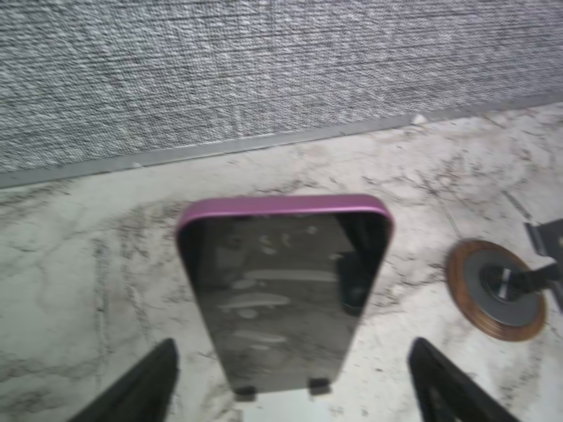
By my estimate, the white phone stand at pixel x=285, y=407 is 0.181m from the camera.
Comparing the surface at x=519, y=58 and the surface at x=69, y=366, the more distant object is the surface at x=519, y=58.
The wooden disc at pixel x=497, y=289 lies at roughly 0.220m from the camera.
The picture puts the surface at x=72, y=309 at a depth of 0.223m.
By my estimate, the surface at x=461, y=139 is 0.333m from the camera.
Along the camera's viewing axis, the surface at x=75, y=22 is 0.230m out.
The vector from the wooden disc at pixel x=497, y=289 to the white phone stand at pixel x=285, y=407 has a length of 0.222m.
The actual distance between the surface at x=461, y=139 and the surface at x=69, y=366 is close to 0.504m.
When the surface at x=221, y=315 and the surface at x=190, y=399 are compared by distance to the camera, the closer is the surface at x=221, y=315.
